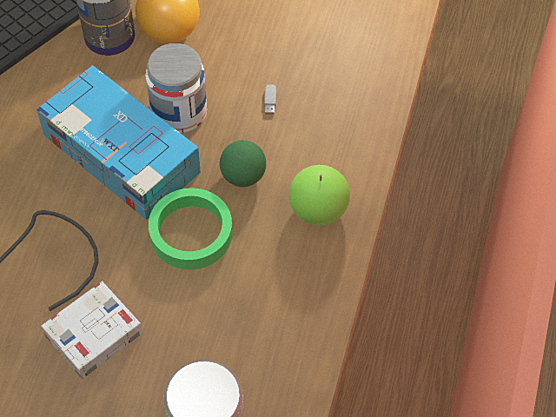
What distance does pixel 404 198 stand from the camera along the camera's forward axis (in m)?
2.13

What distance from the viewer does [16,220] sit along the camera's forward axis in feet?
4.46

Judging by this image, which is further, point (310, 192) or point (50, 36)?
point (50, 36)

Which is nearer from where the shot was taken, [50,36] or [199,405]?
[199,405]

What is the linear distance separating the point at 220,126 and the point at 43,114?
0.723ft

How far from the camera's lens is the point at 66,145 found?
4.550 feet

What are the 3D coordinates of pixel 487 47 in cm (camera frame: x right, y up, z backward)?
(43.0, 33.0, -232.5)

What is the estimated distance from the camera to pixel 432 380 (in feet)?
6.37

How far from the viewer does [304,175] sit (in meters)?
1.32

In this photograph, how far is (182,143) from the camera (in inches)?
53.21

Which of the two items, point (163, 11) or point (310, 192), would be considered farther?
point (163, 11)

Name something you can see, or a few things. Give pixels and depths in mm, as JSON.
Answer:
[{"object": "box", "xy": [92, 329], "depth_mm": 1256}]

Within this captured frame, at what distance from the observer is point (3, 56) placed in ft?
4.81

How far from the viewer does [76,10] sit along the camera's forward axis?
59.58 inches

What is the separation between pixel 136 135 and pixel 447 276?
2.832 ft

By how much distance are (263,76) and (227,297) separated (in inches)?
12.80

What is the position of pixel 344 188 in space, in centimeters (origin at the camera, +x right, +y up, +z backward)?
(7.7, 2.3, -132.2)

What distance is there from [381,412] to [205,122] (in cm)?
70.6
